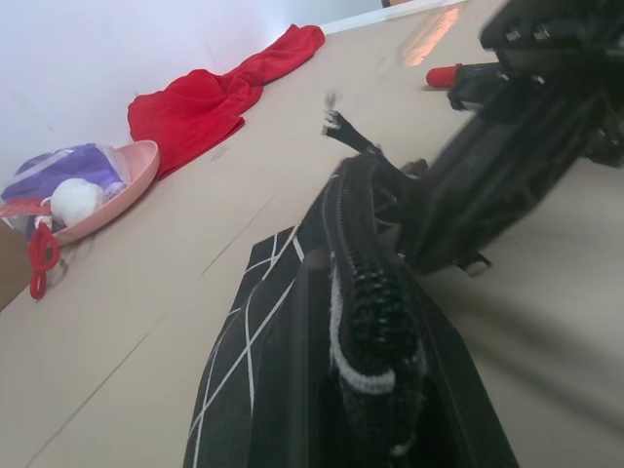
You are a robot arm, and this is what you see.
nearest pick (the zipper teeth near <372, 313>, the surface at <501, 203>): zipper teeth near <372, 313>
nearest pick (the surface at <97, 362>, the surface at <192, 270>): surface at <97, 362>
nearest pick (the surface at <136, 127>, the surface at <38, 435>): surface at <38, 435>
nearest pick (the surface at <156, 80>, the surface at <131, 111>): surface at <131, 111>
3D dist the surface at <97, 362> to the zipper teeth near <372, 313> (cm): 24.9
